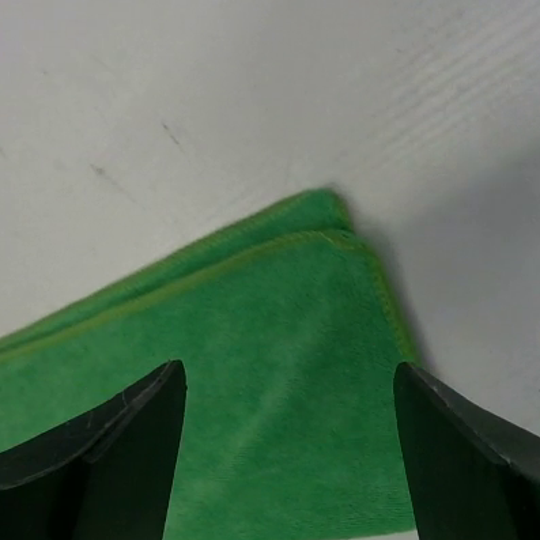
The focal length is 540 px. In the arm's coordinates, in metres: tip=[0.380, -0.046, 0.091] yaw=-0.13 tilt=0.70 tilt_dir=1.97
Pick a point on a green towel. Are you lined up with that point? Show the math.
Green towel: at (278, 314)
Where the gripper would land, going straight down: (362, 308)
Error right in the image ≈ -0.036 m
Error up in the image ≈ -0.007 m
Image right, in the arm's axes = (cos(yaw), sin(yaw)) = (cos(-0.13), sin(-0.13)) = (0.992, -0.130)
Image up, in the arm's axes = (-sin(yaw), cos(yaw)) = (0.130, 0.992)
Move = error right × image right + error up × image up = -0.036 × (0.992, -0.130) + (-0.007) × (0.130, 0.992) = (-0.037, -0.002) m
Goal = tip + move = (0.380, -0.046) + (-0.037, -0.002) = (0.343, -0.048) m
Distance to move = √((-0.037)² + (-0.002)²) = 0.037 m
Lined up (within 0.02 m)? 0.037 ≥ 0.02, so no
